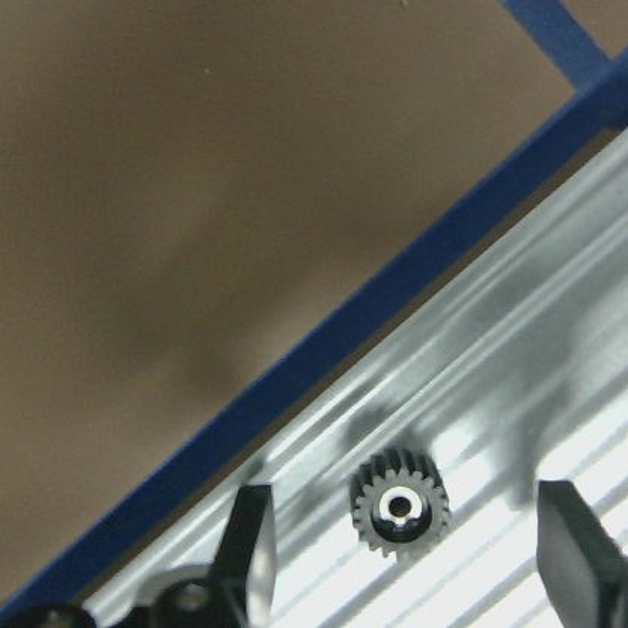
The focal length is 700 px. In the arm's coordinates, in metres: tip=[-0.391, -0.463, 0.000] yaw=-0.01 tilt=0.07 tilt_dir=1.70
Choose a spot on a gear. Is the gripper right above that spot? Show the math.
Gear: at (398, 496)
Spot straight below the gripper: (405, 523)
Offset right in the picture ≈ -0.002 m
Offset up in the picture ≈ 0.008 m
Picture right, in the arm's axes = (cos(yaw), sin(yaw)) = (cos(-0.01), sin(-0.01)) = (1.000, -0.010)
Picture up, in the arm's axes = (-sin(yaw), cos(yaw)) = (0.010, 1.000)
Move = offset right × picture right + offset up × picture up = -0.002 × (1.000, -0.010) + 0.008 × (0.010, 1.000) = (-0.002, 0.008) m
Target = tip + move = (-0.391, -0.463) + (-0.002, 0.008) = (-0.393, -0.455) m
Distance to move = √((-0.002)² + 0.008²) = 0.008 m
Lined up (within 0.02 m)? 0.008 < 0.02, so yes
